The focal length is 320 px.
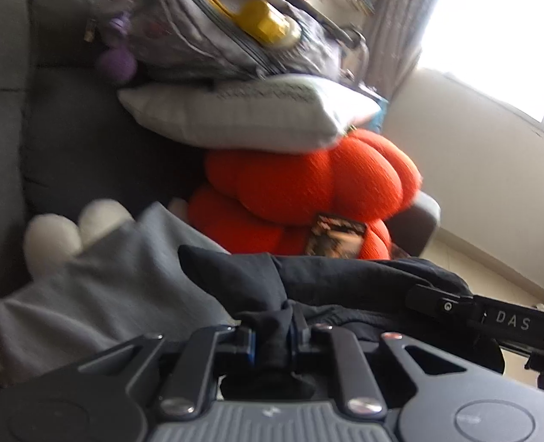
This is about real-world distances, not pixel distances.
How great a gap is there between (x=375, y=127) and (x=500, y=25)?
4.190 ft

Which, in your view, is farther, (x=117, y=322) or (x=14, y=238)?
(x=14, y=238)

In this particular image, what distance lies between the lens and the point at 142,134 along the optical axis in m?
0.481

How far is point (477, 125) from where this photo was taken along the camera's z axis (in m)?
1.716

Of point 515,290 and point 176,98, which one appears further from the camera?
point 515,290

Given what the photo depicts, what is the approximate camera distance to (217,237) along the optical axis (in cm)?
46.6

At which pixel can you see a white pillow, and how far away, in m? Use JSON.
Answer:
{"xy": [249, 112], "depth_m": 0.387}

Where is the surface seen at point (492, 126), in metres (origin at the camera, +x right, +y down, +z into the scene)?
(1.442, -0.643, 1.664)

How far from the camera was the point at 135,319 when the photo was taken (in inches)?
8.35

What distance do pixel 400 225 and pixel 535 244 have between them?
1871 millimetres

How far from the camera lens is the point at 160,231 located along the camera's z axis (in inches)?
10.32

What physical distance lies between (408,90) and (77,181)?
205.4 cm

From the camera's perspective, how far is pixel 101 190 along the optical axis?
441mm

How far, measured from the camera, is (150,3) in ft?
0.980

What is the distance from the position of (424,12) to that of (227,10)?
179.6 cm

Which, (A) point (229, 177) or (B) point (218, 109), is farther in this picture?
(A) point (229, 177)

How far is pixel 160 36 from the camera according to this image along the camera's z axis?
33.9 centimetres

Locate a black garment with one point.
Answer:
[343,274]

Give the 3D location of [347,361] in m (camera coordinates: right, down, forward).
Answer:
(0.020, 0.036, 0.076)
